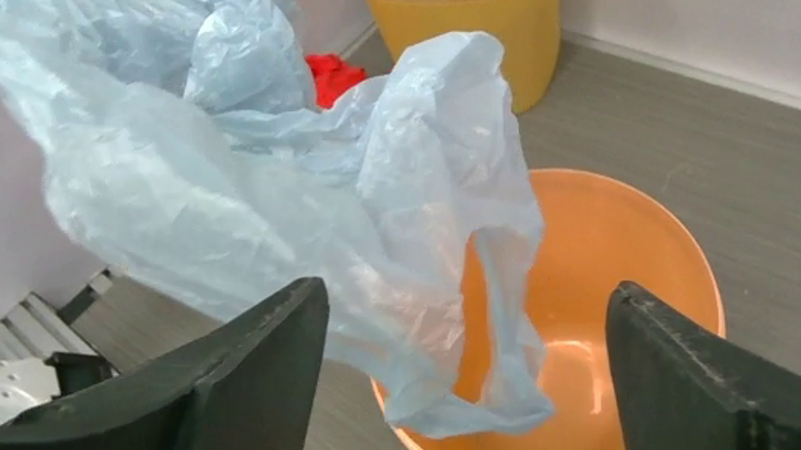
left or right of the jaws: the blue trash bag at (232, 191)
Left.

